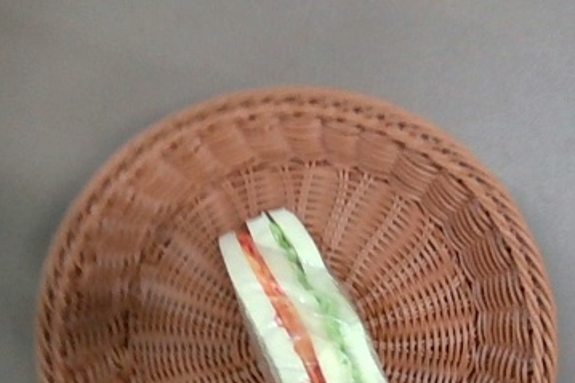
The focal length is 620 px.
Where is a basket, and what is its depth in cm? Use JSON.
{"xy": [136, 354], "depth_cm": 39.5}
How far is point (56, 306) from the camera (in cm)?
34.7
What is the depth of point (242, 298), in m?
0.33
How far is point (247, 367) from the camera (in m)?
0.39
